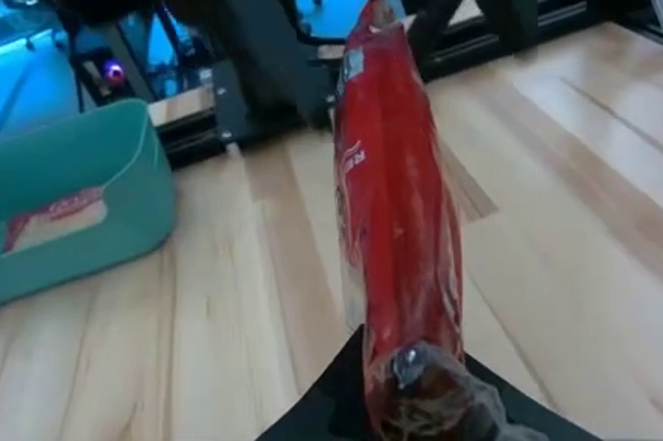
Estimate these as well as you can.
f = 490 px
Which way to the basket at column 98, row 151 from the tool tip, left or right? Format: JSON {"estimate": "left"}
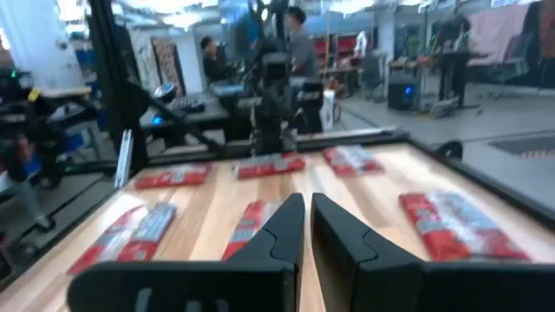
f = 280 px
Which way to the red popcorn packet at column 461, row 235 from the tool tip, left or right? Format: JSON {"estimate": "right"}
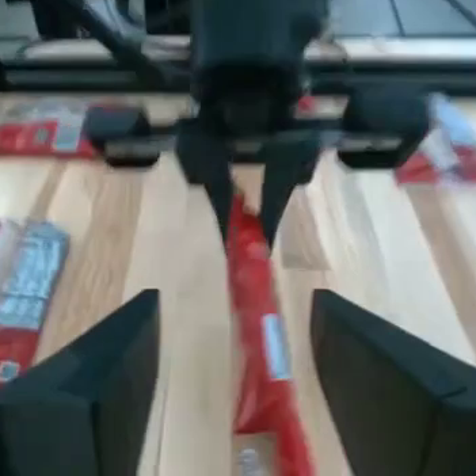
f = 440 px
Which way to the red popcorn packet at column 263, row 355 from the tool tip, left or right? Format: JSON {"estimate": "right"}
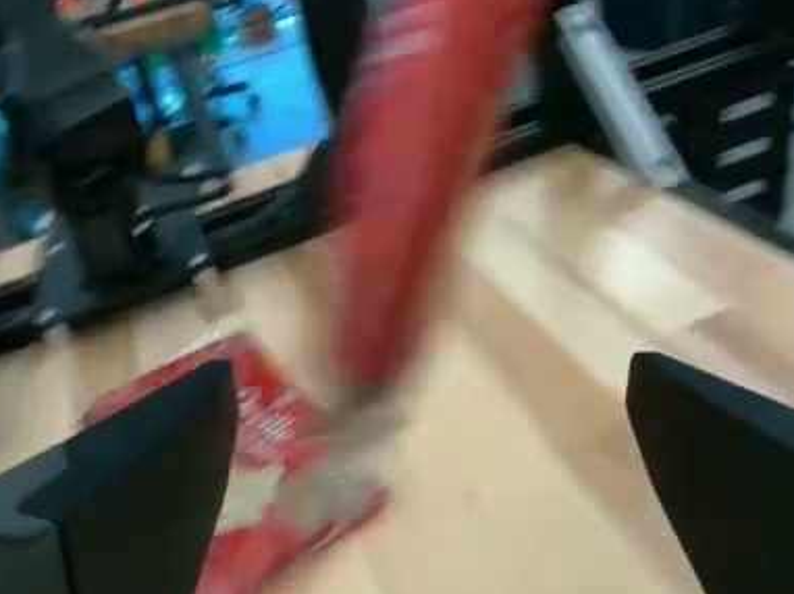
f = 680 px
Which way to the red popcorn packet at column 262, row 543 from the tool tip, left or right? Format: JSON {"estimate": "left"}
